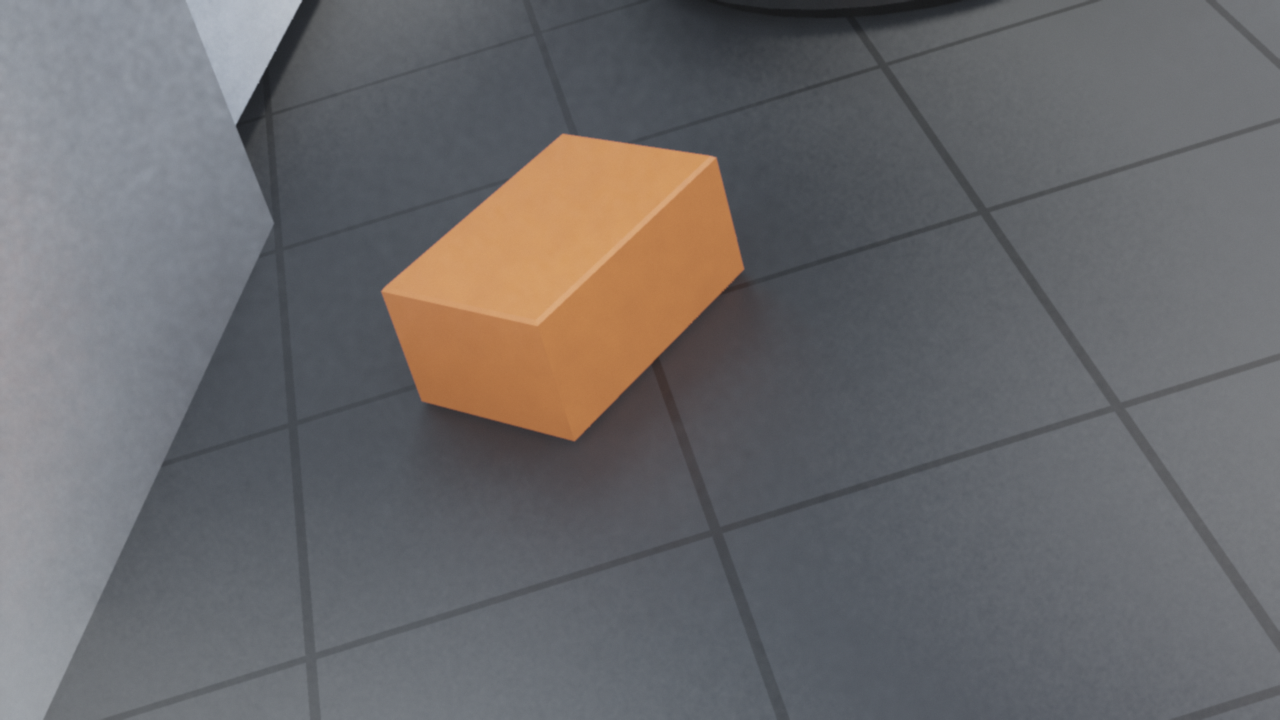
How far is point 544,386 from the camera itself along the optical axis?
0.304 metres

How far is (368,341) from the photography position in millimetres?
346

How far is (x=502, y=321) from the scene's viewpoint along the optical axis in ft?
0.986

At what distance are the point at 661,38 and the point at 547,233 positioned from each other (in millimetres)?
108

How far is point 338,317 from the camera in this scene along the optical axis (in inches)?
13.95

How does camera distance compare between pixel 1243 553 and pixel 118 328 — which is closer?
pixel 1243 553

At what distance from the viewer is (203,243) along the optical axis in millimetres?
356

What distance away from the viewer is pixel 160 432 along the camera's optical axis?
331 millimetres

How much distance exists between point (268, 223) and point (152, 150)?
0.151 feet

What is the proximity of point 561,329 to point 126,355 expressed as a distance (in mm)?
72

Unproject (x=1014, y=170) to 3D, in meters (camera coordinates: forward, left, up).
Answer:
(0.341, -0.061, 0.031)

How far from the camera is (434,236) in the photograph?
0.369 metres

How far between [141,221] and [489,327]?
0.224 feet

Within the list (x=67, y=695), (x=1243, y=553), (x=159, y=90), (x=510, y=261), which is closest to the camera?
(x=1243, y=553)

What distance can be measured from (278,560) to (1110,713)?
124 mm

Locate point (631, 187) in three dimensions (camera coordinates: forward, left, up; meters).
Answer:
(0.321, 0.001, 0.027)

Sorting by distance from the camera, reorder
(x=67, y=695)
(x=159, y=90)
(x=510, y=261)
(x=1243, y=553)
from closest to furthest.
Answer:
(x=1243, y=553) → (x=67, y=695) → (x=510, y=261) → (x=159, y=90)

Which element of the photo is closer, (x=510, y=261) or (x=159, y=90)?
(x=510, y=261)

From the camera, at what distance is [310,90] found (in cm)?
43.2

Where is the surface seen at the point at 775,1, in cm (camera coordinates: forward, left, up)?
(40.1, -2.6, 6.9)

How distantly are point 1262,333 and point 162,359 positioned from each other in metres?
0.170

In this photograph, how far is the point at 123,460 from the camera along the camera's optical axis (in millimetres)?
318
